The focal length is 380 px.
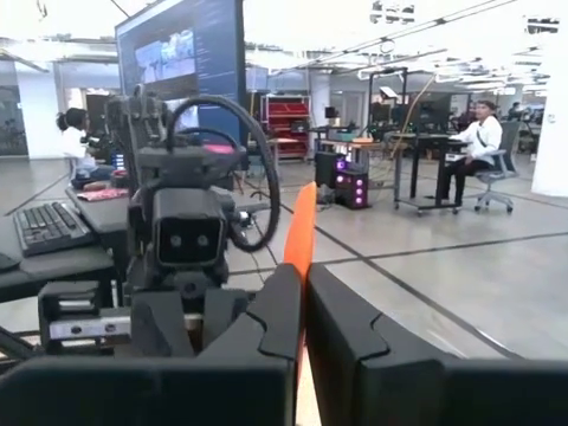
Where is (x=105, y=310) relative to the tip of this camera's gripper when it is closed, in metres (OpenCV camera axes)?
(-0.127, 0.048, 0.146)

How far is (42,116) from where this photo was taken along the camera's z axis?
540.0 cm

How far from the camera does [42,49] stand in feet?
16.84

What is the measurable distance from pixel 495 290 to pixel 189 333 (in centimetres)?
312.1

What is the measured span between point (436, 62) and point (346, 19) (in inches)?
58.71

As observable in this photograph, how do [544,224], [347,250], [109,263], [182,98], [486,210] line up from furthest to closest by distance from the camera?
[486,210], [544,224], [347,250], [182,98], [109,263]

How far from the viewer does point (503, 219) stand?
4703 mm

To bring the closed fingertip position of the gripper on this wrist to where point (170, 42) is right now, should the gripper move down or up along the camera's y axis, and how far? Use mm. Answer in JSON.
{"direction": "up", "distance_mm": 449}

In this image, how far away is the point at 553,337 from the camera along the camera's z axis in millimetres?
2315

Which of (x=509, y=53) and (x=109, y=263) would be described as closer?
(x=109, y=263)

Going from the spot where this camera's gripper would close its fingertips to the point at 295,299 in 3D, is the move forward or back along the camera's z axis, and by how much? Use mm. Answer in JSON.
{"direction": "back", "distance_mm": 29}

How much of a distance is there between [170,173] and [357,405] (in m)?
0.28

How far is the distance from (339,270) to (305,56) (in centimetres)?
374.0

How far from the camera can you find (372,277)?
306.0cm

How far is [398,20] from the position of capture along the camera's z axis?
5590 millimetres

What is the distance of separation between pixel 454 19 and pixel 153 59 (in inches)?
222.49

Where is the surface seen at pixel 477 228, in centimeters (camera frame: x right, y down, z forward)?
(211.2, 17.6, 431.6)

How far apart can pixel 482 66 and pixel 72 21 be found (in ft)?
19.21

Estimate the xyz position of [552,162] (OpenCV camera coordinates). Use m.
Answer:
(3.725, -0.700, 5.527)

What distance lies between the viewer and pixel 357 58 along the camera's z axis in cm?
577.1

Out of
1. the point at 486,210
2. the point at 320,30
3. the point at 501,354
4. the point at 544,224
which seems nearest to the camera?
the point at 501,354

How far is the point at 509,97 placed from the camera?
604.0cm

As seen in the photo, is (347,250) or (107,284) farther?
(347,250)

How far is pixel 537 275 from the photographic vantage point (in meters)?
3.16

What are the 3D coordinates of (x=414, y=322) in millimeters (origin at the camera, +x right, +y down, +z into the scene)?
(810, 682, 2435)

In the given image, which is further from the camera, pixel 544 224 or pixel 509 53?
pixel 509 53

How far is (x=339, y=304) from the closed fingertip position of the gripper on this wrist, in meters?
0.03
